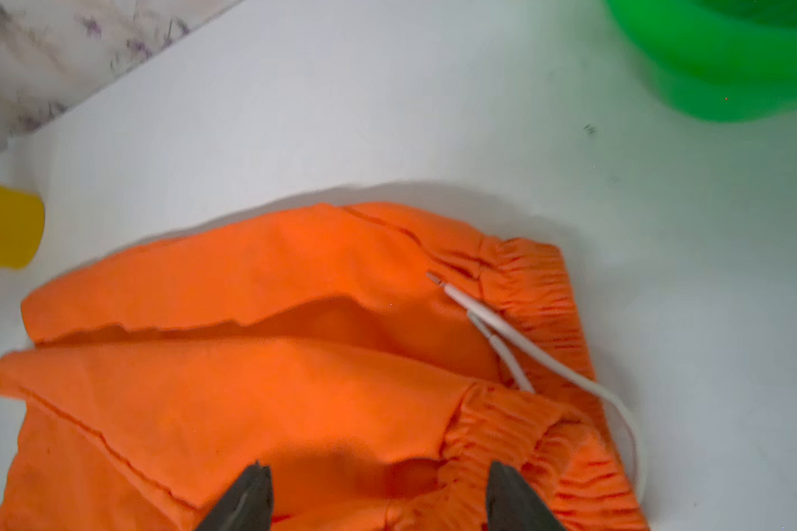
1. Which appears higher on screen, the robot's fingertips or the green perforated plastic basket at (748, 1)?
the green perforated plastic basket at (748, 1)
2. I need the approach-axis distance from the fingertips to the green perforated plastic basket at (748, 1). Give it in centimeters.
15.7 centimeters
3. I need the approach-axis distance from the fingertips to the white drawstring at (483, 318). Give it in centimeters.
10.1 centimeters
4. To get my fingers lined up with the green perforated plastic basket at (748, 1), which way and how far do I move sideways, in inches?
right 7.1 inches
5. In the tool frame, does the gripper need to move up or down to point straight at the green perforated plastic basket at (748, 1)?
up
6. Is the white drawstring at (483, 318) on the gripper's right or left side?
right
